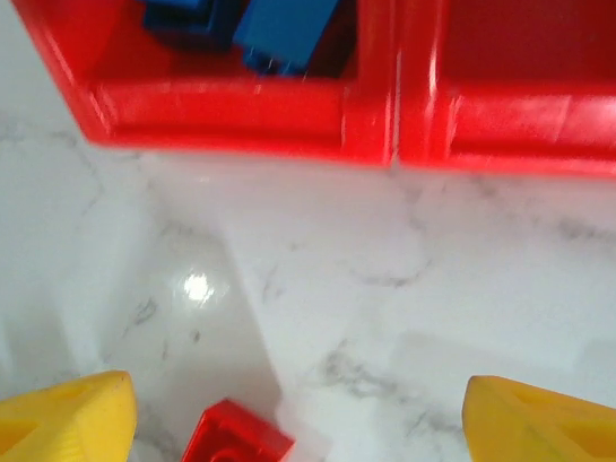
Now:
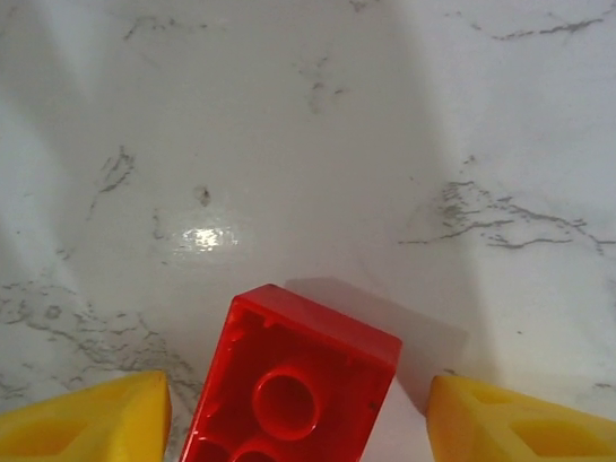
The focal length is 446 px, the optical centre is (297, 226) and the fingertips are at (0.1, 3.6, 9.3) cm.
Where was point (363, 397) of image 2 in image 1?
out of view
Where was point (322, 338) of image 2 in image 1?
[247, 438]
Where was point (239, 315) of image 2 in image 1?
[206, 420]
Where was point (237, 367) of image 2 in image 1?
[202, 448]
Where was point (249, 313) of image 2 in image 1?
[211, 419]
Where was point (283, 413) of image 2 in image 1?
out of view
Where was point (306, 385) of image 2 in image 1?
out of view
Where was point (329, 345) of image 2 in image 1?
[250, 442]
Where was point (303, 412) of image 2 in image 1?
out of view
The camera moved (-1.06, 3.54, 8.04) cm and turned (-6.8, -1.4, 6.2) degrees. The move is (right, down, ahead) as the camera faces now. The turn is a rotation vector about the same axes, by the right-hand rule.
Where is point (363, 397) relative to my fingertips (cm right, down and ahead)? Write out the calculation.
Match in image 1: out of view, so can't triangulate
Depth ≈ 7.6 cm
Right of the camera = (x - centre x) × depth / focal length = (363 - 297) × 7.6 / 446 = 1.1 cm
Down from the camera = (y - centre y) × depth / focal length = (397 - 226) × 7.6 / 446 = 2.9 cm
Offset = (right, down, depth) - fingertips = (1.1, 2.9, 7.6) - (0.1, 3.6, 9.3) = (1.0, -0.7, -1.7) cm
Between the fingers? maybe
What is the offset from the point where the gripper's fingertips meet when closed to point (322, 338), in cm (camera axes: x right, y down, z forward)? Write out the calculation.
Match in image 1: (247, 438)
Lens distortion: small
Without the rotation = (247, 438) rotated by (6.8, 1.4, -6.2) degrees = (279, 379)
Disparity in x = 279 - 322 = -43 px
Pixels from centre = 279 - 297 = -18 px
Depth = (focal length × move right - pixels from centre × move ahead) / disparity = (446 × (-1.06) - (-18) × 8.04) / (-43) = (-472.76 - (-144.72)) / (-43) = -328.04 / (-43) = 7.6 cm
Right of the camera = (x - centre x) × depth / focal length = (322 - 297) × 7.6 / 446 = 0.4 cm
Down from the camera = (y - centre y) × depth / focal length = (338 - 226) × 7.6 / 446 = 1.9 cm
Offset = (right, down, depth) - fingertips = (0.4, 1.9, 7.6) - (0.1, 3.6, 9.3) = (0.3, -1.7, -1.7) cm
Between the fingers? no
